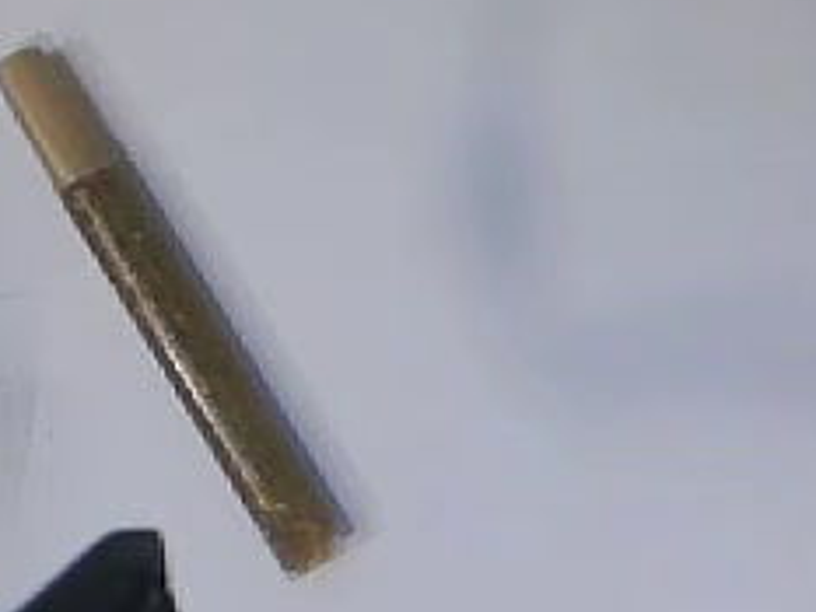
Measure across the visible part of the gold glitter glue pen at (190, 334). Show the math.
Real size ≈ 12.9 cm
Edge pixels: (21, 53), (324, 557)
Size in pixels = sqrt((324 - 21)^2 + (557 - 53)^2) = 588 px
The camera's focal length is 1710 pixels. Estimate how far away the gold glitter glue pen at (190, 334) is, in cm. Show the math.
Depth = focal length * real size / size in pixels = 1710 * 12.9 / 588 = 37.5 cm
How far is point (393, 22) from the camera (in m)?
0.377
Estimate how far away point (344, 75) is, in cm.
37.9
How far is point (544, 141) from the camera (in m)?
0.373
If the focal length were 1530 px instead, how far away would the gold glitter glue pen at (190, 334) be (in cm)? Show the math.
Depth = focal length * real size / size in pixels = 1530 * 12.9 / 588 = 33.6 cm
